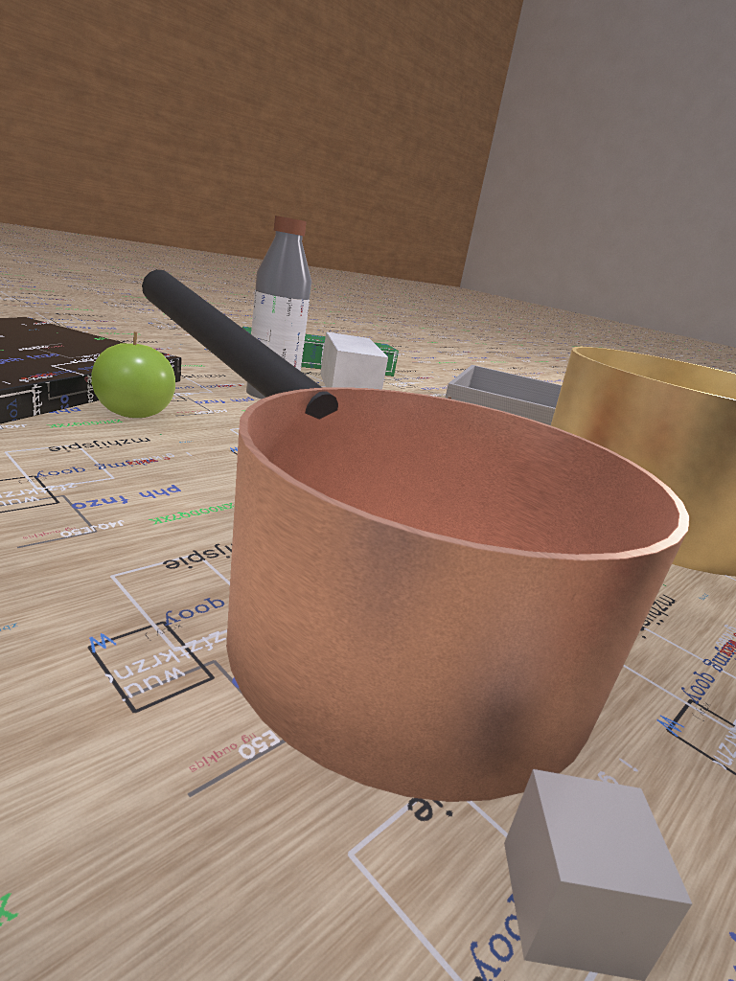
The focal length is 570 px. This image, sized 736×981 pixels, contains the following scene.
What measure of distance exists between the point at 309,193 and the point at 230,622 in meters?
3.472

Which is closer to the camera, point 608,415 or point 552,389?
point 608,415

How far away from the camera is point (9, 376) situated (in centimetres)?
43.3

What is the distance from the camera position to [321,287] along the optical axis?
6.767ft

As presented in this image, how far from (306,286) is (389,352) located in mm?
254

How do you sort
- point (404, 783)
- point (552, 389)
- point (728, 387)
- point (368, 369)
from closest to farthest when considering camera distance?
point (404, 783)
point (728, 387)
point (368, 369)
point (552, 389)

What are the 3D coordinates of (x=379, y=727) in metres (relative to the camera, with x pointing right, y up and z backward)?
(0.004, -0.074, -0.177)

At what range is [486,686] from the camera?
0.167m

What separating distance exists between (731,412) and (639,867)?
29.1 centimetres

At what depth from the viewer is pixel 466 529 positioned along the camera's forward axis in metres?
0.322

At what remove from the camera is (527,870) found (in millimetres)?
156

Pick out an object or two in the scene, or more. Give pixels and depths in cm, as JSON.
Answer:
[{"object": "bottle", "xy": [283, 295], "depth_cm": 55.0}, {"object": "pot", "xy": [419, 611], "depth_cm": 15.8}]

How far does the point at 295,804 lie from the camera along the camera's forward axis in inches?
6.99

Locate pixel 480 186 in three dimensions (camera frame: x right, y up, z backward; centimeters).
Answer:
(82.3, 222.3, -417.2)

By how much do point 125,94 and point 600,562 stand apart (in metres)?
3.049

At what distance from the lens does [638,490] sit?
24.1 centimetres

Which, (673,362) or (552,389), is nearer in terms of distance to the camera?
(673,362)

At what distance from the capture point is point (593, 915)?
0.140 meters
